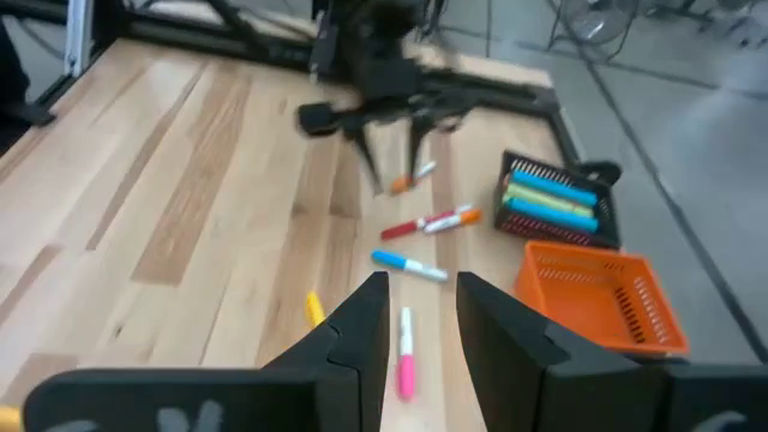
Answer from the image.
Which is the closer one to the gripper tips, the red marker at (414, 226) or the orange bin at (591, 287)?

the red marker

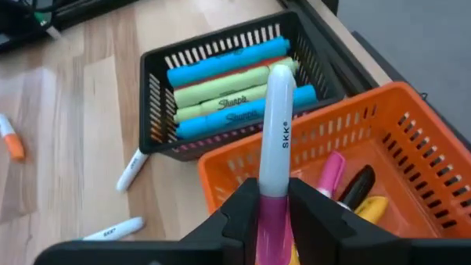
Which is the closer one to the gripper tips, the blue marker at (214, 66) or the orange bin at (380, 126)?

the orange bin

